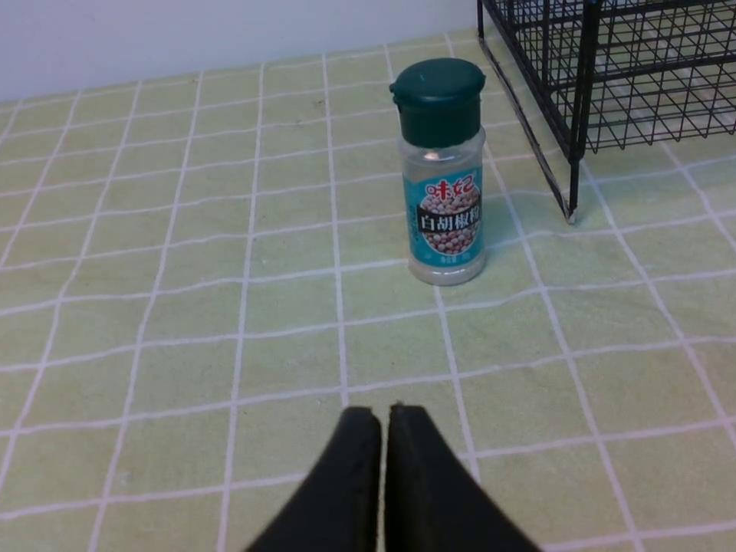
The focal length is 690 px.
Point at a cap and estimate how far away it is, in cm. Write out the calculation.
Position in the image: (438, 87)
Opposite edges: (437, 58), (437, 147)
Apparent size = 147 - 58 = 89 px
Physical size ≈ 3.8 cm
Depth = focal length * physical size / apparent size = 690 * 3.8 / 89 = 29.5 cm
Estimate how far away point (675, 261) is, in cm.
33.1
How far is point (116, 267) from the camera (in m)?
0.379
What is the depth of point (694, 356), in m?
0.289
